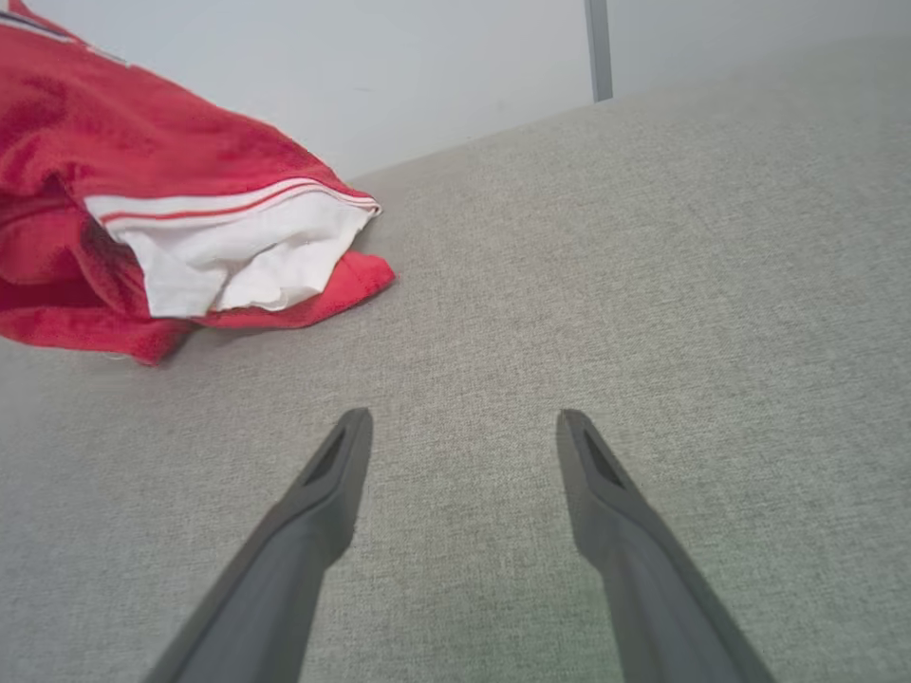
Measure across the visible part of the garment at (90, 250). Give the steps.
True size ≈ 15.9 cm
Edge pixels: (42, 347), (174, 83)
Size in the image = sqrt((174 - 42)^2 + (347 - 83)^2) = 295 px
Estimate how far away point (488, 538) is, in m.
0.161
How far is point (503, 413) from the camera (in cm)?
18.8
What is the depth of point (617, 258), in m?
0.223
